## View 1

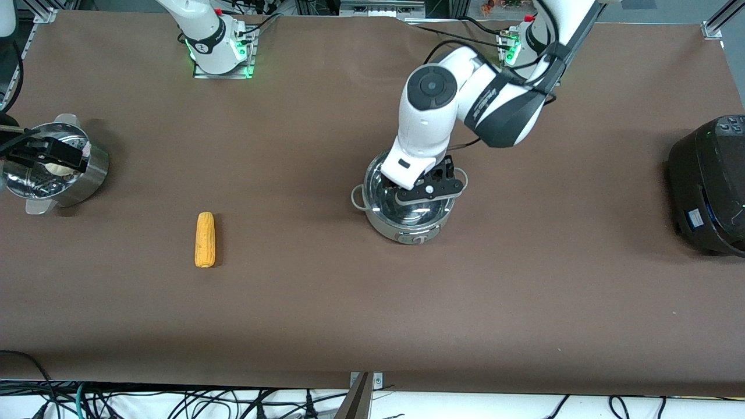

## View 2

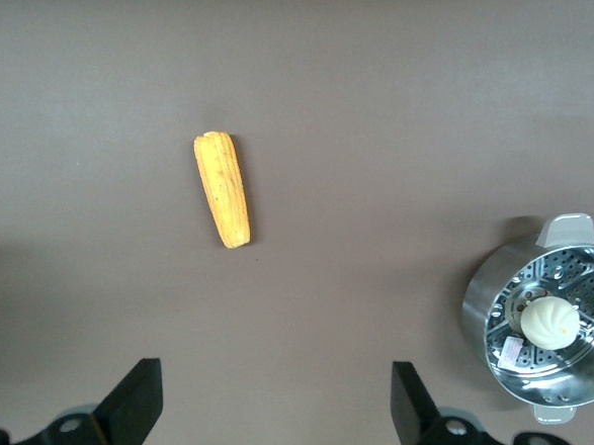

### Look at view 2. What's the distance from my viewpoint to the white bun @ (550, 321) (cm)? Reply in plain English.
53.8 cm.

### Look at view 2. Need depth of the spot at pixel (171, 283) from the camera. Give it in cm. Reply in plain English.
I'd say 58.1 cm.

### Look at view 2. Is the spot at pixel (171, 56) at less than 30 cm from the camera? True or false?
False

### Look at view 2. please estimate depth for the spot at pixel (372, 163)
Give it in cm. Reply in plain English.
The camera is 54.7 cm from the spot at pixel (372, 163).

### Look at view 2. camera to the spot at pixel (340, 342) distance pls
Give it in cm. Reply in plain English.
59.9 cm, roughly.

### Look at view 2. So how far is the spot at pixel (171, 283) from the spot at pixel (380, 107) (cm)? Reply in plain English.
roughly 39.2 cm

